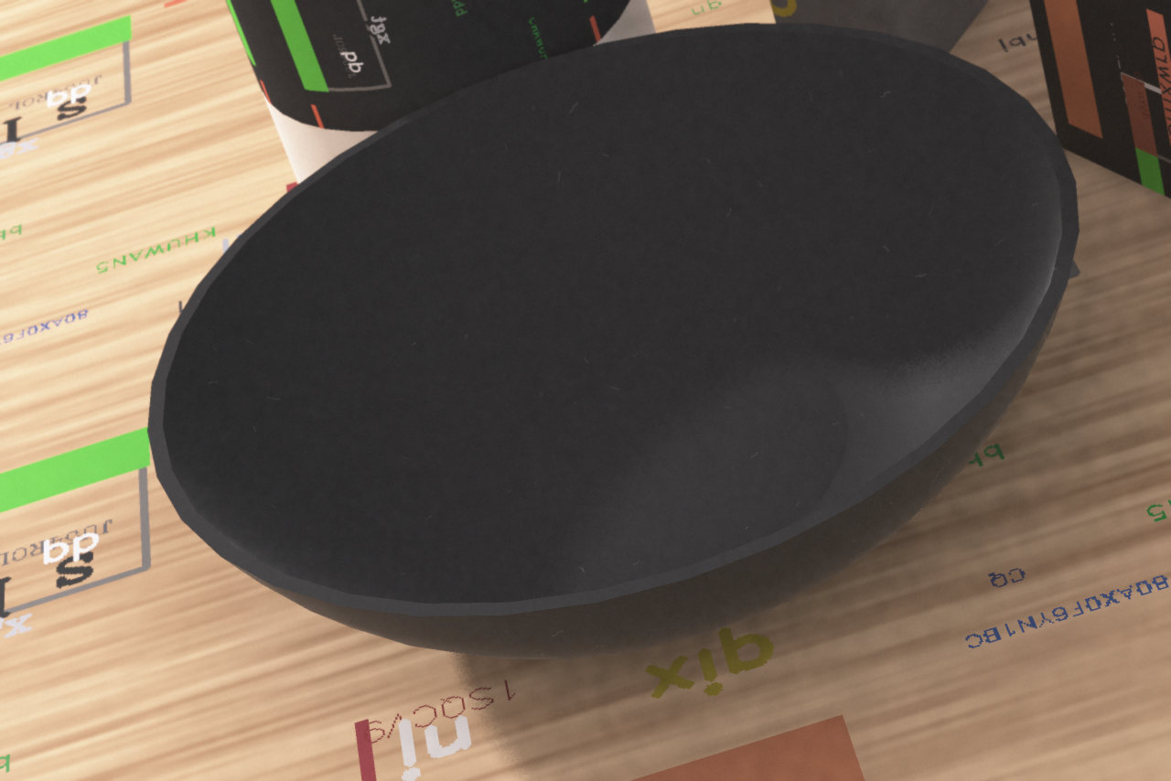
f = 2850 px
Q1. What distance separates the bowl at [619, 338] from the camera? A rough figure will do.
A1. 58 centimetres

Q2. what depth is the spot at [433, 376] at
A rough figure will do.
A2. 58 centimetres

Q3. From this vantage point, how far off is the spot at [1087, 408]? A rough figure will do.
A3. 53 centimetres

